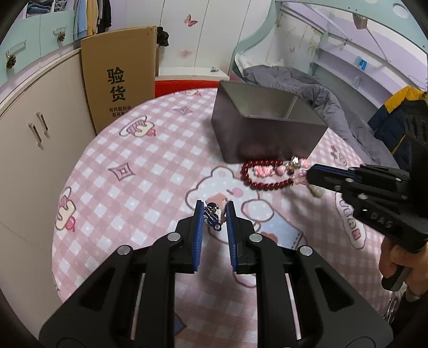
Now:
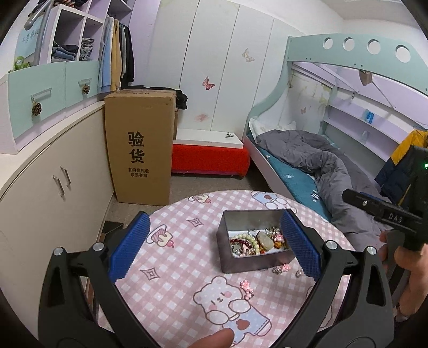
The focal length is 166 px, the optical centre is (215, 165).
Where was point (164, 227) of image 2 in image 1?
[143, 118]
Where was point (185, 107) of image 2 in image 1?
[166, 44]
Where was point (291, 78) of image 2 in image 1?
[279, 17]
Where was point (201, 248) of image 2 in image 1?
[192, 134]
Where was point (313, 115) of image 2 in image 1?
[302, 55]
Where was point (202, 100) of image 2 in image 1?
[184, 37]
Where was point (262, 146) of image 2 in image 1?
[249, 79]
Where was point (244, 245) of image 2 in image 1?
hidden
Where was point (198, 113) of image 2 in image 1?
[181, 50]
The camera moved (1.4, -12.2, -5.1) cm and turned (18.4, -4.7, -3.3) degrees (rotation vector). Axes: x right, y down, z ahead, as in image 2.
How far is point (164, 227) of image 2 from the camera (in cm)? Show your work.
Match in image 1: (143, 118)
Lens distortion: too large to triangulate
Depth by eye ≈ 29.6 cm
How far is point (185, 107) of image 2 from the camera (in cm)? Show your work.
Match in image 1: (166, 44)
Lens distortion: too large to triangulate
Depth by eye ≈ 143.7 cm
